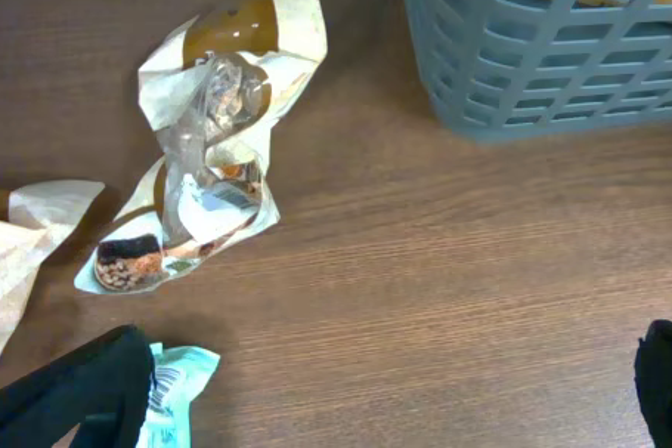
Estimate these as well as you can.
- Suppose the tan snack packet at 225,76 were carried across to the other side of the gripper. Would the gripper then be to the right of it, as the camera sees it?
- No.
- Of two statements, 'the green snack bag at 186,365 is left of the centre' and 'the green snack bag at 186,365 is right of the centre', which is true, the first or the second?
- The first.
